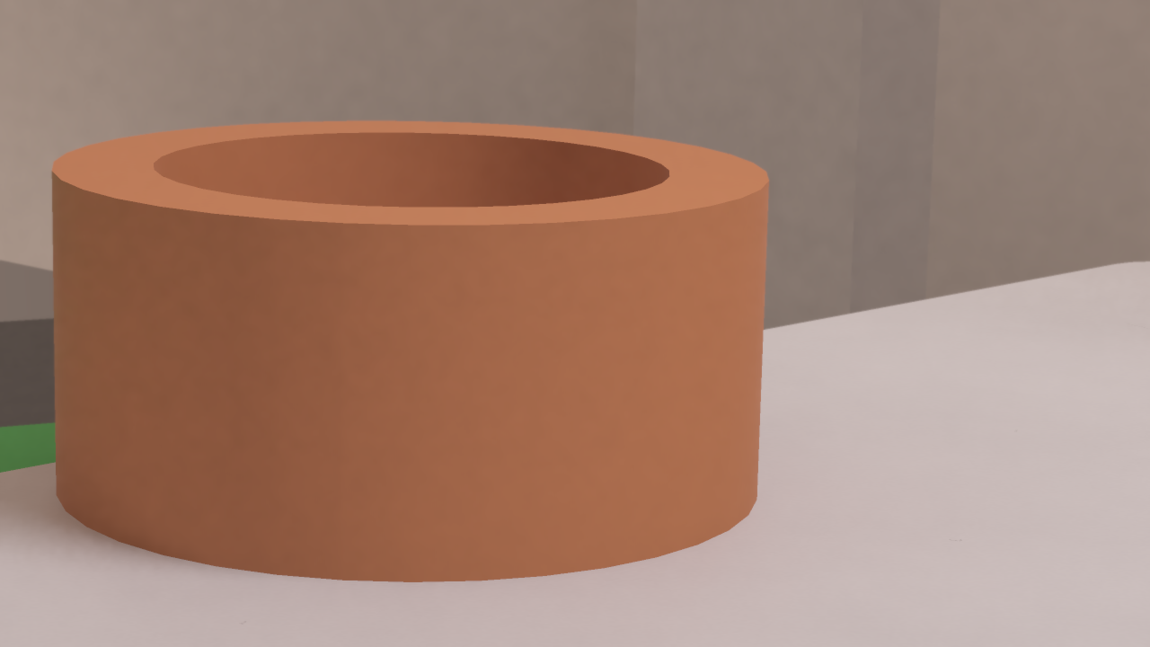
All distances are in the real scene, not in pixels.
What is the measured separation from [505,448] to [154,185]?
0.064 metres

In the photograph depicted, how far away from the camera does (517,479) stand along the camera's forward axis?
0.370 meters

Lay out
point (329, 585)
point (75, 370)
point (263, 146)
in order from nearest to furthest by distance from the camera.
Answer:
1. point (329, 585)
2. point (75, 370)
3. point (263, 146)

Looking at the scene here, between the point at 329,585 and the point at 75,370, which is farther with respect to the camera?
the point at 75,370

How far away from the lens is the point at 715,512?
39.4 cm

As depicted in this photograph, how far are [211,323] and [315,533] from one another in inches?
1.22

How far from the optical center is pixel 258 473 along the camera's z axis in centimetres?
37.0

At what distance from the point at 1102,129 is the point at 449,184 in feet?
11.499

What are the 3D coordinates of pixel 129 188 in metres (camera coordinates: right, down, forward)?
(-0.061, -0.019, 0.385)

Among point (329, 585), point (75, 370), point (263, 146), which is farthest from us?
point (263, 146)

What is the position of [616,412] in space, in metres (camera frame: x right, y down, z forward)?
(0.006, 0.012, 0.375)

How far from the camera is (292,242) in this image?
36.3cm

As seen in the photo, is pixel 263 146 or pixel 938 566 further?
pixel 263 146

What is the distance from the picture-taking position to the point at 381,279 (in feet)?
1.188

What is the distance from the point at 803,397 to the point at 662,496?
0.105m

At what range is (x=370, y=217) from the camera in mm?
365

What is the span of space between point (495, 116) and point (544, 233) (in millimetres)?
4246

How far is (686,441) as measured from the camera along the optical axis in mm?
386

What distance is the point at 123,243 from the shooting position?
1.235ft

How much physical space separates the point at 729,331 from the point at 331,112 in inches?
176.80

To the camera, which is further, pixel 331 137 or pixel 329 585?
pixel 331 137

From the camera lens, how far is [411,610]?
35.8 cm

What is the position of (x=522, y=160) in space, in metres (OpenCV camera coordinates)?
(-0.008, -0.026, 0.447)
